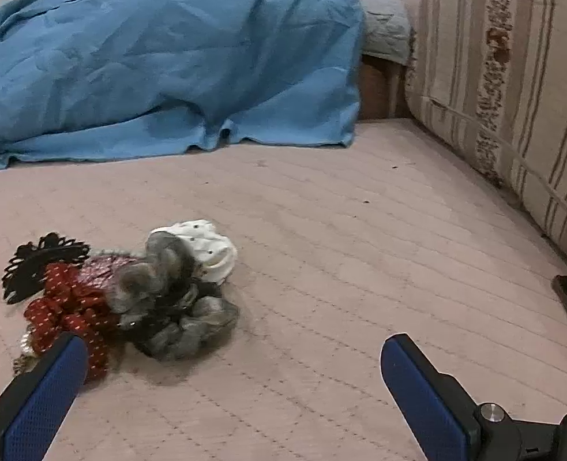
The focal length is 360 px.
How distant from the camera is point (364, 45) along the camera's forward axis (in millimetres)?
603

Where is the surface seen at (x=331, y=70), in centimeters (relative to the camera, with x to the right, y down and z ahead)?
(9.2, -28.3, 58.2)

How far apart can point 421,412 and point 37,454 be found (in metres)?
0.101

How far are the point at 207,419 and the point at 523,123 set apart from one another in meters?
0.513

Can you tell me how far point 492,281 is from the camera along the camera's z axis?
338 mm

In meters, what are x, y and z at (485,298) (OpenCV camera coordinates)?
(0.210, 0.068, 0.318)

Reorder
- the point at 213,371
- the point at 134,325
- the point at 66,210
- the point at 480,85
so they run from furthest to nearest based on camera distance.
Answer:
the point at 480,85 > the point at 66,210 > the point at 213,371 > the point at 134,325

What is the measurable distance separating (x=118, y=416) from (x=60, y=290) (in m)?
0.111

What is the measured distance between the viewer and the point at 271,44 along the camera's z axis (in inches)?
21.76

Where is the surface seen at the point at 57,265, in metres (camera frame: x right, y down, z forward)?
(-0.186, 0.030, 0.250)

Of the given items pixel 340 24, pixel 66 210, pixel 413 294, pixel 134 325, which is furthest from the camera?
pixel 340 24

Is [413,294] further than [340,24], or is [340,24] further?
[340,24]

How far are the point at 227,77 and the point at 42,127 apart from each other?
0.352m

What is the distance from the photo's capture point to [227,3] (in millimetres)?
501

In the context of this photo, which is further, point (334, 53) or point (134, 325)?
point (334, 53)

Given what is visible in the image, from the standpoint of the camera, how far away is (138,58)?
19.83 inches

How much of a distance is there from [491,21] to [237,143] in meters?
0.469

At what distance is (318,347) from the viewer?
278 millimetres

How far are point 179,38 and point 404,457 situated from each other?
620 mm

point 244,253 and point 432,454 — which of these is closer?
point 432,454

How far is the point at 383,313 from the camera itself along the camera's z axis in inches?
12.02

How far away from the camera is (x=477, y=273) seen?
0.348 meters

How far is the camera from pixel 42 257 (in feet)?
0.958
